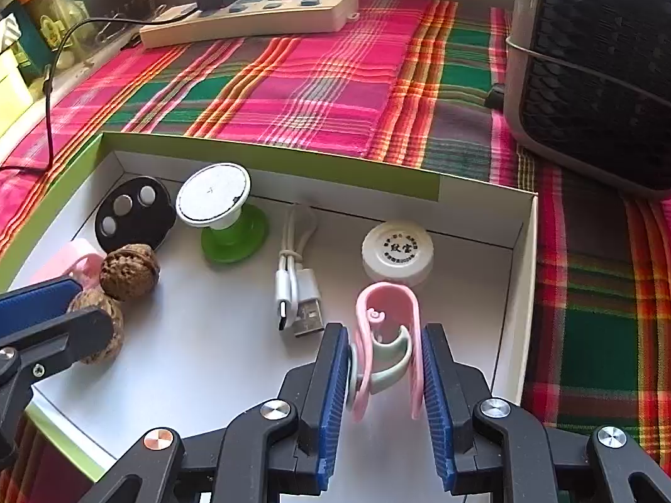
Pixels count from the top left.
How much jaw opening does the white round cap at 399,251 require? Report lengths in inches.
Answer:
1.0 in
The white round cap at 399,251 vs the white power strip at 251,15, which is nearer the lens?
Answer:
the white round cap
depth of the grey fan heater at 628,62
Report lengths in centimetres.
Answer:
13.0 cm
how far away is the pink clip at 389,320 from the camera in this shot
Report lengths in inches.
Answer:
5.1 in
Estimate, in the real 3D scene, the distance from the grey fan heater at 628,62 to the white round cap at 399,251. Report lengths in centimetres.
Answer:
13.0 cm
